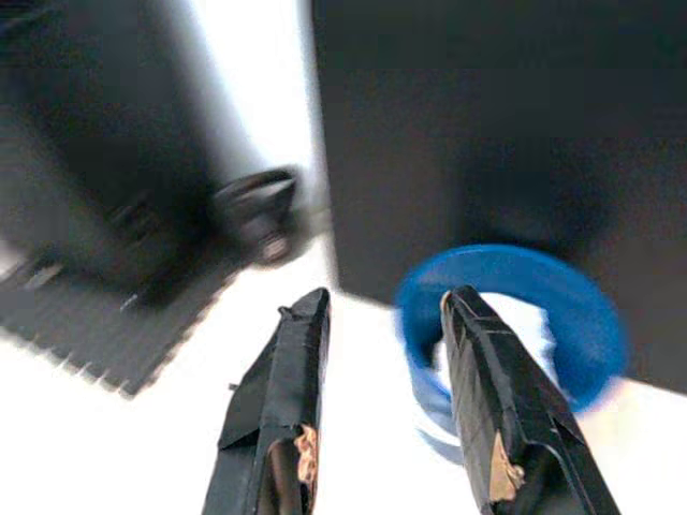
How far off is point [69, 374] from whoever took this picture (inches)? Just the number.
34.3

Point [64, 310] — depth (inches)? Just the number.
37.5

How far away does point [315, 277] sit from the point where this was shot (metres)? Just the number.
1.002

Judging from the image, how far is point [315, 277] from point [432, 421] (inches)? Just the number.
17.9

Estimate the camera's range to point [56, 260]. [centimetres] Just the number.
101.3

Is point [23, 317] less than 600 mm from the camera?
No

